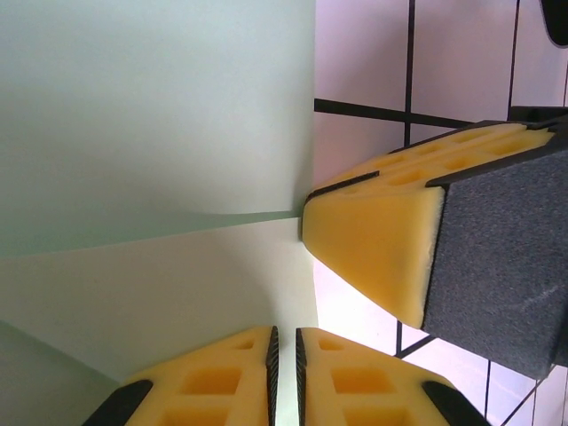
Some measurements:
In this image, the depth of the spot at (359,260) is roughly 9cm.
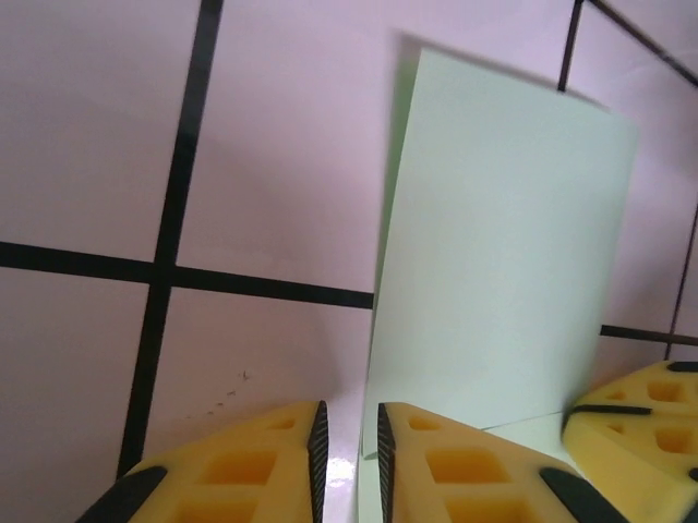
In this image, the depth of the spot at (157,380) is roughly 8cm.
